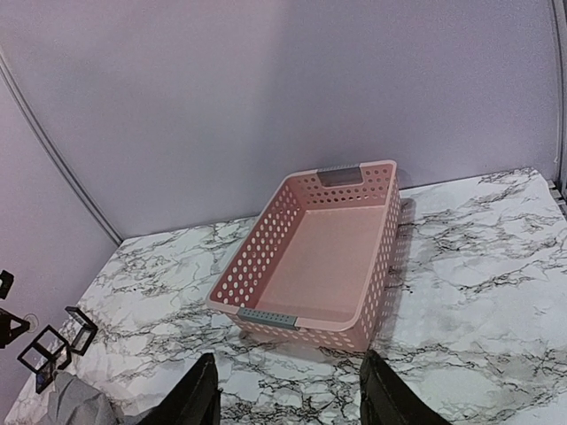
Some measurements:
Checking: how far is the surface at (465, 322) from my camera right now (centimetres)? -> Around 28.3 centimetres
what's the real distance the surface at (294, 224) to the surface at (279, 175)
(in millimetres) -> Around 101 millimetres
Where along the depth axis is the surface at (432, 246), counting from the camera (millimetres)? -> Around 392 millimetres
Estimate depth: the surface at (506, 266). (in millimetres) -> Around 307 millimetres
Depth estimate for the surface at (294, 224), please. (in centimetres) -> Around 55.2 centimetres
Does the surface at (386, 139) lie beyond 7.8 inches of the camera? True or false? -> True
